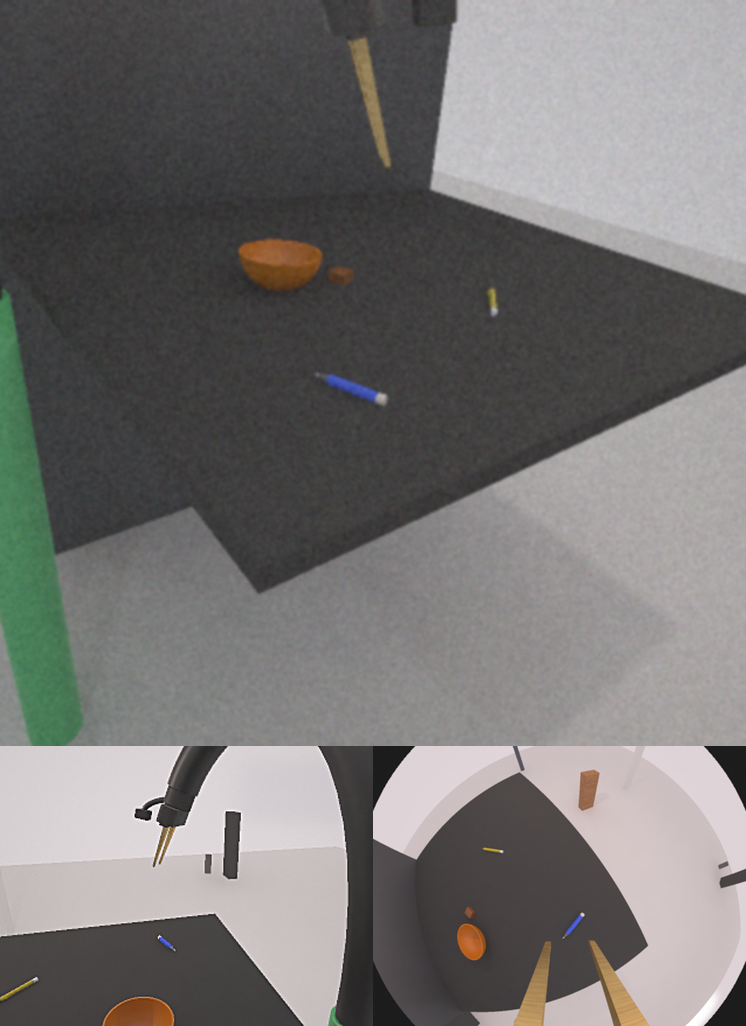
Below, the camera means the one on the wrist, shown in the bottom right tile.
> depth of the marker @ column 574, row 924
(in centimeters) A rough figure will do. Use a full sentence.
In this image, the depth of the marker @ column 574, row 924 is roughly 33cm.
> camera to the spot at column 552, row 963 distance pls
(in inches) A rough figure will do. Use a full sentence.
From where the picture was taken, the spot at column 552, row 963 is about 13in away.
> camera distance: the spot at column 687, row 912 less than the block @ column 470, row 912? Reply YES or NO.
NO.
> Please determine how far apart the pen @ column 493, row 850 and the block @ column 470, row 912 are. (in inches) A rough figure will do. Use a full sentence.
The direct distance between the pen @ column 493, row 850 and the block @ column 470, row 912 works out to 9in.
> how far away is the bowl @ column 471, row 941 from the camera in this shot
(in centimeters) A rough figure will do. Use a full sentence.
The camera is separated from the bowl @ column 471, row 941 by 34cm.
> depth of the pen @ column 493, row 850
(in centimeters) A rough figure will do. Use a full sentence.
Measured from the camera, the pen @ column 493, row 850 is 39cm away.
